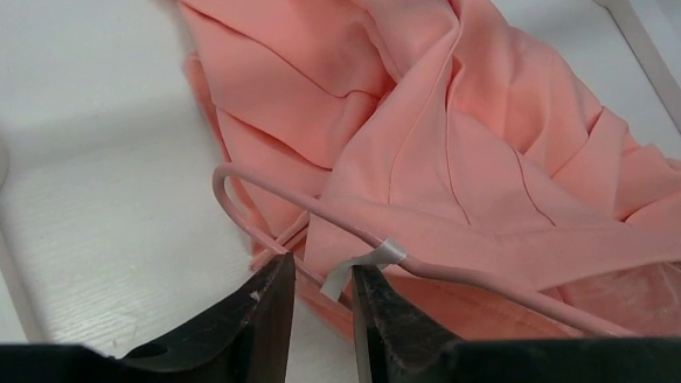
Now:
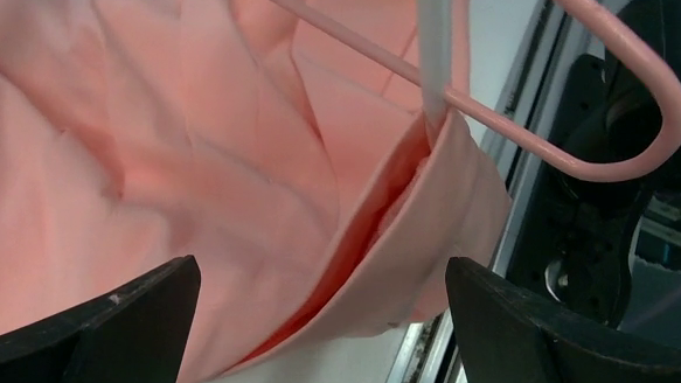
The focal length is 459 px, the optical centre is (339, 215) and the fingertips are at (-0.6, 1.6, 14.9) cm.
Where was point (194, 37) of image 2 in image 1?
[590, 164]
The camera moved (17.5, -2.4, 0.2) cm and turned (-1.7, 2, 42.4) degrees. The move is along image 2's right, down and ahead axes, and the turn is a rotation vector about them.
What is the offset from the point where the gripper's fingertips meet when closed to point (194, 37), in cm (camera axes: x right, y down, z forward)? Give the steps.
In image 1: (590, 164)
Lens distortion: small
With the camera's turn undone = (590, 164) rotated by (1.7, -2, -42.4) degrees = (470, 3)
Disparity in x = 470 − 194 = 276 px
Pixels from centre = 470 − 339 = 131 px
Depth = (focal length × move right − pixels from centre × move ahead) ÷ disparity = (459 × 17.5 − 131 × 0.2) ÷ 276 = (8032.5 − 26.2) ÷ 276 = 8006.3 ÷ 276 = 29.0 cm
Right of the camera = (x − centre x) × depth ÷ focal length = (194 − 339) × 29.0 ÷ 459 = -9.2 cm
Down from the camera = (y − centre y) × depth ÷ focal length = (37 − 215) × 29.0 ÷ 459 = -11.2 cm
Offset = (right, down, depth) − fingertips = (-9.2, -11.2, 29.0) − (-0.6, 1.6, 14.9) = (-8.6, -12.8, 14.1) cm
Between the fingers? no
